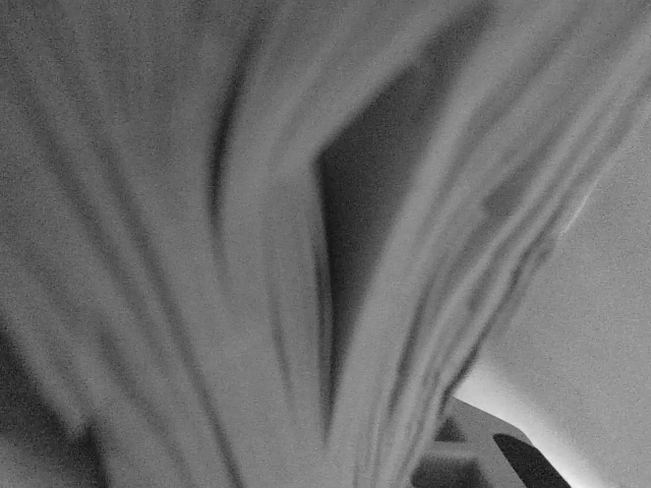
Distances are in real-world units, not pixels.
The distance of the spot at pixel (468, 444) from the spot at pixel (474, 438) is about 2 mm.
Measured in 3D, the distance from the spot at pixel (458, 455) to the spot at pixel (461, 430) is 6 mm.
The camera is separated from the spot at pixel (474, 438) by 61 mm.
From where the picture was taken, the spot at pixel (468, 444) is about 59 mm away.
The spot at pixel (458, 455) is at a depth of 57 mm.
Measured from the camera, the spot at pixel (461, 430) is 62 mm away.
